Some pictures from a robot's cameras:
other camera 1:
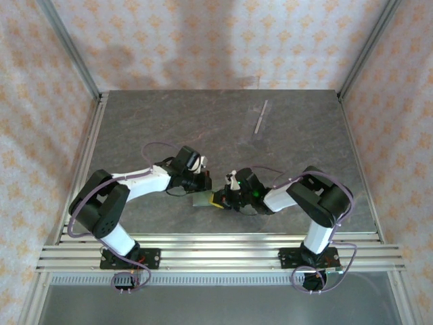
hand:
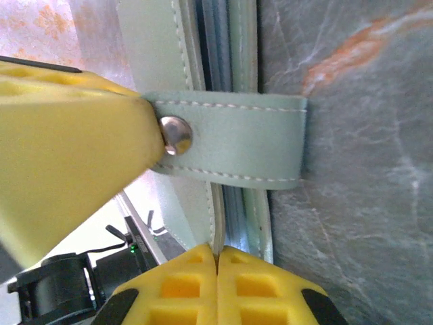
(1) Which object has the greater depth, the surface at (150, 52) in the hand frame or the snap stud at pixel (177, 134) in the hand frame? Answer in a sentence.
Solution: The surface at (150, 52) in the hand frame is further.
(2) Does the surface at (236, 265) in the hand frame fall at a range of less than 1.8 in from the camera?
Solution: No.
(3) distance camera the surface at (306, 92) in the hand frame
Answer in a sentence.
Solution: I'd say 2.4 in.
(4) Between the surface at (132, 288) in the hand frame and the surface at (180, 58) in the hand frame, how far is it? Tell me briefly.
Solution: Somewhere around 2.3 in.
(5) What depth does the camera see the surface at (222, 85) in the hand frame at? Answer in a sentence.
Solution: The surface at (222, 85) in the hand frame sits about 2.9 in away.
